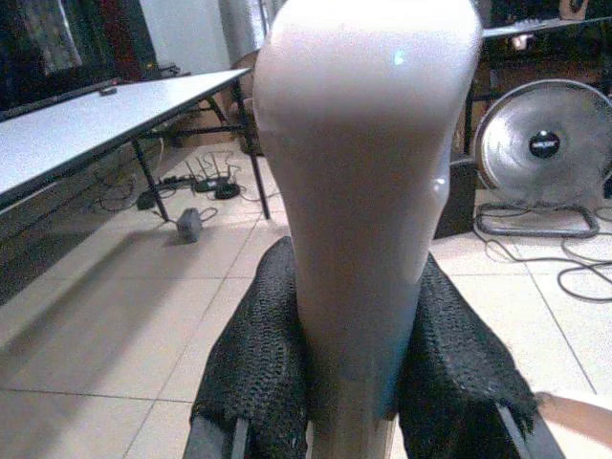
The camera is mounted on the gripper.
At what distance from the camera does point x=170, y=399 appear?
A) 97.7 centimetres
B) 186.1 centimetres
A) 97.7 centimetres
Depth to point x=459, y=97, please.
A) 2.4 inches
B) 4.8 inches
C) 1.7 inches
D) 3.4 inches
A) 2.4 inches
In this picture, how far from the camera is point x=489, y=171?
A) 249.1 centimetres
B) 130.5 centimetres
B) 130.5 centimetres
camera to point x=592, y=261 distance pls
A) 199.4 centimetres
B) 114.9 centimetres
B) 114.9 centimetres
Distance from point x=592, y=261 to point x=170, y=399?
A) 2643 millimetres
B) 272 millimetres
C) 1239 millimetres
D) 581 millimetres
C) 1239 millimetres
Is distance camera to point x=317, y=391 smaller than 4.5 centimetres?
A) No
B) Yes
A) No
